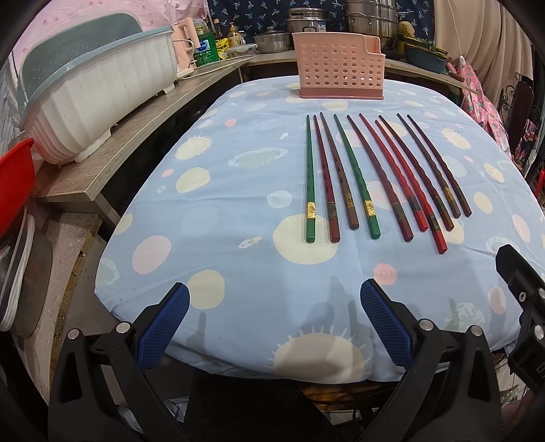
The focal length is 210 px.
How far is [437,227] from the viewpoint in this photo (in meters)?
0.148

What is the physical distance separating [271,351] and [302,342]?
22 mm

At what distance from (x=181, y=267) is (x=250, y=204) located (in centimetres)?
9.0

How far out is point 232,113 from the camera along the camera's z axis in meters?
0.366

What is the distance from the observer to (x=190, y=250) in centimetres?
18.0

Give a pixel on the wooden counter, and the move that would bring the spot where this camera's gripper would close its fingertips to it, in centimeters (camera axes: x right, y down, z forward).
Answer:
[136,135], offset (-20.3, -16.0, 11.2)

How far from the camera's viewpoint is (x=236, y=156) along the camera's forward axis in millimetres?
264

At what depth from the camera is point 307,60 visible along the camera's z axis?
31.5 cm

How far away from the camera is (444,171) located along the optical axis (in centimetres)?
19.7

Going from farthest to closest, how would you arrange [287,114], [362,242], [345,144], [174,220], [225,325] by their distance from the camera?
[287,114] → [345,144] → [174,220] → [362,242] → [225,325]

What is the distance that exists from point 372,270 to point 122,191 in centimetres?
70.6

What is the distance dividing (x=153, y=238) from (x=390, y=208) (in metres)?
0.242

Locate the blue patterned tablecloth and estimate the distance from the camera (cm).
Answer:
(221,211), 20.6 cm

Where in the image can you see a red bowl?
(15, 183)

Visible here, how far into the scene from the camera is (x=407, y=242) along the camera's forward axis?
0.152 m

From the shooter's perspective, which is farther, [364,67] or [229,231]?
[364,67]

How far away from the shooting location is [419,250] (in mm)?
146

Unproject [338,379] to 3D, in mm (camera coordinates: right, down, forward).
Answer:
(44, 107, 105)

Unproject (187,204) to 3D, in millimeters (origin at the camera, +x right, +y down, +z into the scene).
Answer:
(-95, -18, 220)

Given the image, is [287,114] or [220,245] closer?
[220,245]

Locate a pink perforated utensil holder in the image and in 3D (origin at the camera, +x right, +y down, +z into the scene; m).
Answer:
[340, 66], at (0.131, -0.299, 0.311)
